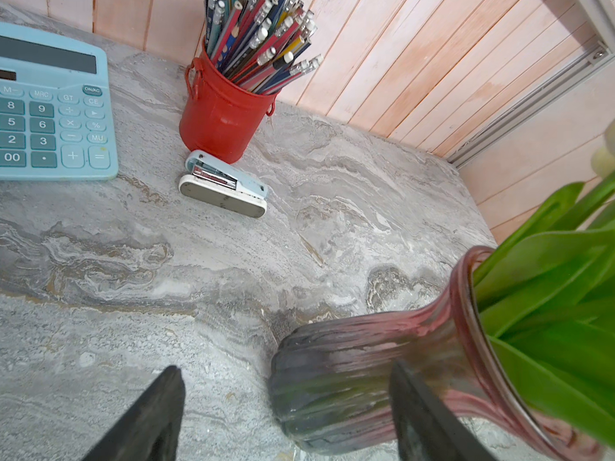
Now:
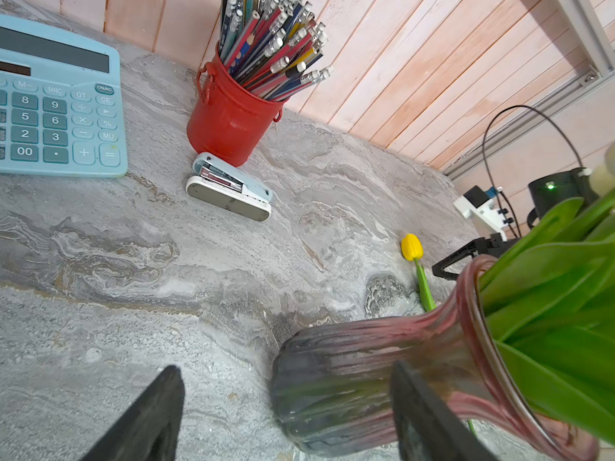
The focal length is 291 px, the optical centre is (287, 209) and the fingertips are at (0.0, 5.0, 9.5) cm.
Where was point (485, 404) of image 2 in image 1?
[481, 403]
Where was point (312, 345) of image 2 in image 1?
[311, 342]
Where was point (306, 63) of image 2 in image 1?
[294, 53]
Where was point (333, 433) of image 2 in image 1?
[333, 431]
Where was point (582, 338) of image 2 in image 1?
[582, 333]
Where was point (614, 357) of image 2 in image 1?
[614, 352]
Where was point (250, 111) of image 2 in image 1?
[240, 106]
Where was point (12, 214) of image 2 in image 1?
[1, 221]
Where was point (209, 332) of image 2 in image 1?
[205, 332]
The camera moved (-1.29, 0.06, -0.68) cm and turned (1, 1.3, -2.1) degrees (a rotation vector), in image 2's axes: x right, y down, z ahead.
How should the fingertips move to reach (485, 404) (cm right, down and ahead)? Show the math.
Match in image 1: (481, 403)
Lens distortion: small
Without the rotation = (481, 403) rotated by (-1, -1.3, 2.1) degrees = (467, 414)
Parallax in x = 467 - 485 = -18 px
Pixels from centre = 467 - 287 = 180 px
Depth = (focal length * move right - pixels from centre * move ahead) / parallax = (291 * (-1.29) - 180 * (-0.68)) / (-18) = (-375.39 - (-122.4)) / (-18) = -252.99 / (-18) = 14.1 cm
Right of the camera ≈ 9.7 cm
Down from the camera ≈ 8.9 cm
Offset = (right, down, depth) - fingertips = (9.7, 8.9, 14.1) - (0.0, 5.0, 9.5) = (9.7, 3.9, 4.6) cm
Between the fingers? no
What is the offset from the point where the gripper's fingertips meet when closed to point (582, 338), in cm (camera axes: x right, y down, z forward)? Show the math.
Match in image 1: (582, 333)
Lens distortion: small
Without the rotation = (582, 333) rotated by (-1, -1.3, 2.1) degrees = (566, 347)
Parallax in x = 566 - 582 = -16 px
Pixels from centre = 566 - 287 = 279 px
Depth = (focal length * move right - pixels from centre * move ahead) / parallax = (291 * (-1.29) - 279 * (-0.68)) / (-16) = (-375.39 - (-189.72)) / (-16) = -185.67 / (-16) = 11.6 cm
Right of the camera ≈ 11.9 cm
Down from the camera ≈ 4.8 cm
Offset = (right, down, depth) - fingertips = (11.9, 4.8, 11.6) - (0.0, 5.0, 9.5) = (11.9, -0.2, 2.1) cm
Between the fingers? no
